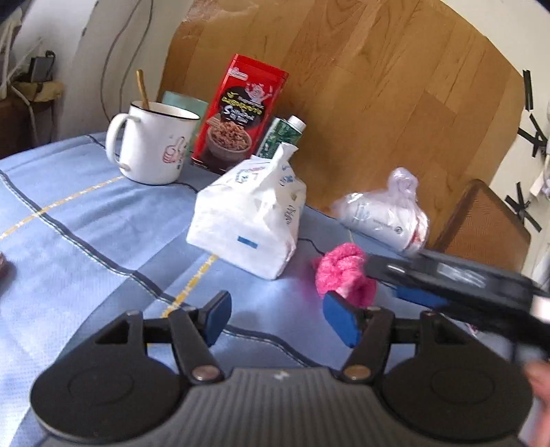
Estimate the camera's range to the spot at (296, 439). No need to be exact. 4 cm from the camera.
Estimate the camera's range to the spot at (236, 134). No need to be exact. 34 cm from the camera.
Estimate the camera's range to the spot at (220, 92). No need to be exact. 31 cm from the camera.
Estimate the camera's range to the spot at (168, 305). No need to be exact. 14 cm from the camera.
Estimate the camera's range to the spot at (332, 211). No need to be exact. 43 cm from the camera.
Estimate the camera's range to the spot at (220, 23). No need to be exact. 35 cm from the camera.
